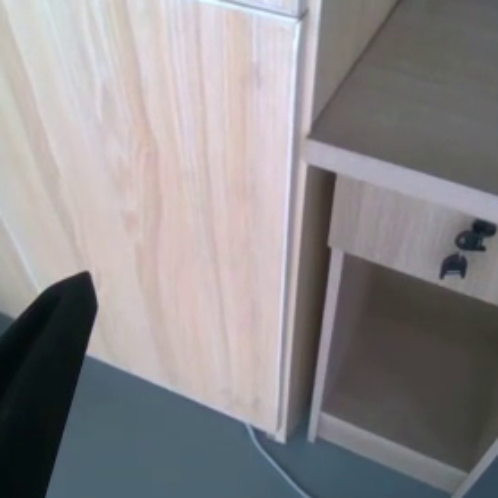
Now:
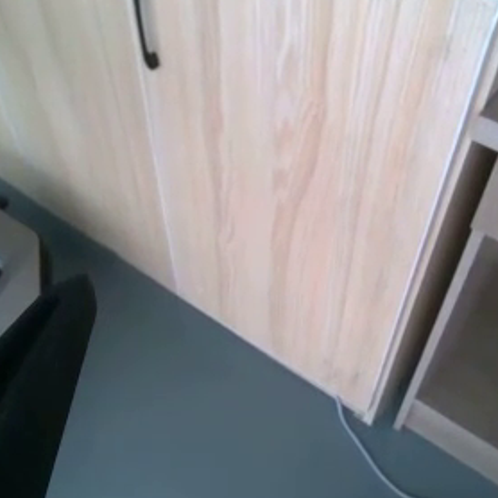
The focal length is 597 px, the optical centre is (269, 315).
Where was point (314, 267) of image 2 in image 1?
[188, 303]
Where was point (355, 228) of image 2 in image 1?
[217, 261]
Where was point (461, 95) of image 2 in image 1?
[283, 121]
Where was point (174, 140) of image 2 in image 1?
[15, 193]
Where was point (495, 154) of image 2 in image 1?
[333, 175]
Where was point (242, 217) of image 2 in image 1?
[105, 262]
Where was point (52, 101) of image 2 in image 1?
out of view
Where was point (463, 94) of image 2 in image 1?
[284, 119]
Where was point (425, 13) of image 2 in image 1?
[227, 43]
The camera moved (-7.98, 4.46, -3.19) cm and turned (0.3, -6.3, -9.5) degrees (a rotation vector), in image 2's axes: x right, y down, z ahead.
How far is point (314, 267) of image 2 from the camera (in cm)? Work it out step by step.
In image 1: (188, 303)
Lens distortion: small
With the camera's turn undone = (188, 303) rotated by (-0.3, 6.3, 9.5) degrees = (257, 299)
Disparity in x = 257 − 314 = -57 px
Pixels from centre = 257 − 269 = -12 px
Depth = (focal length × move right − pixels from centre × move ahead) ÷ disparity = (597 × (-7.98) − (-12) × (-3.19)) ÷ (-57) = (-4764.06 − 38.28) ÷ (-57) = -4802.34 ÷ (-57) = 84.3 cm
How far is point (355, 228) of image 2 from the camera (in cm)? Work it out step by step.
In image 1: (217, 261)
Lens distortion: small
With the camera's turn undone = (217, 261) rotated by (-0.3, 6.3, 9.5) degrees = (292, 262)
Disparity in x = 292 − 355 = -63 px
Pixels from centre = 292 − 269 = 23 px
Depth = (focal length × move right − pixels from centre × move ahead) ÷ disparity = (597 × (-7.98) − 23 × (-3.19)) ÷ (-63) = (-4764.06 − (-73.37)) ÷ (-63) = -4690.69 ÷ (-63) = 74.5 cm
